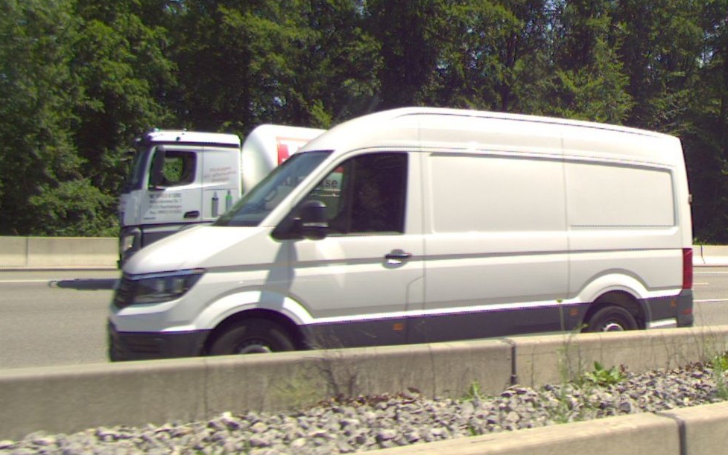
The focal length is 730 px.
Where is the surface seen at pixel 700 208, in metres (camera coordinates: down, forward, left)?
(-0.21, 7.83, -3.84)

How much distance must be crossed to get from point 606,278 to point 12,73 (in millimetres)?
45352

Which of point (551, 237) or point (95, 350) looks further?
point (95, 350)

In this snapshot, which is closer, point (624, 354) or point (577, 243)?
point (624, 354)

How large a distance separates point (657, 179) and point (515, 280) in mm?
2103

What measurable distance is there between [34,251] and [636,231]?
1798 cm

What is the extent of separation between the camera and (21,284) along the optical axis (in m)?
15.4

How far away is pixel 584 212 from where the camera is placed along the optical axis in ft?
23.8

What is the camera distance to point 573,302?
23.3ft

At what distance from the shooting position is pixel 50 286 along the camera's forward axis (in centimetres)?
1501

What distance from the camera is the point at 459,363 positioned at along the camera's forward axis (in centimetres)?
397

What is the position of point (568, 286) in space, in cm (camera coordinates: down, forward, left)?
(57, 713, -207)

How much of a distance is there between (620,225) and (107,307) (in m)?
7.87

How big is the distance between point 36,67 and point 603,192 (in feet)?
138

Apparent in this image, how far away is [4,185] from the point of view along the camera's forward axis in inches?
1948

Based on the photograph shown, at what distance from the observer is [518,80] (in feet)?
222

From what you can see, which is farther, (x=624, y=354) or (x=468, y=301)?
(x=468, y=301)

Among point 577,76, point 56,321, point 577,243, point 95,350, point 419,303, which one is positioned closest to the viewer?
point 419,303

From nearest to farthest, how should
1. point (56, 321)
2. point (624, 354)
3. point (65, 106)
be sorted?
point (624, 354) < point (56, 321) < point (65, 106)

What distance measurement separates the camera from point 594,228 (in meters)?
7.30

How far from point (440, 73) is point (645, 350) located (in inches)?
2008

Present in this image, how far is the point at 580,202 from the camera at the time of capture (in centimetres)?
732

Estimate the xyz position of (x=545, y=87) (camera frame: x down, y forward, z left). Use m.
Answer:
(-12.39, 65.51, -16.73)
